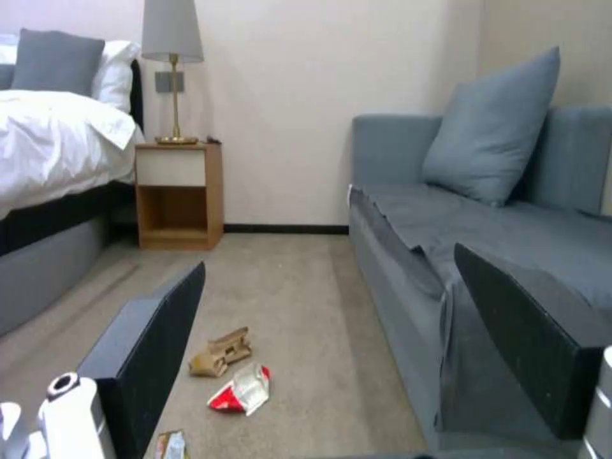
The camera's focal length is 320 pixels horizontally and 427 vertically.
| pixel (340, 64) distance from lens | 75.2 in |
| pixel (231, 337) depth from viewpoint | 36.0 in |
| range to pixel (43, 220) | 45.4 in |
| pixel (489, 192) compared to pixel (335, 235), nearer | pixel (489, 192) |
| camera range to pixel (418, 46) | 74.7 in |
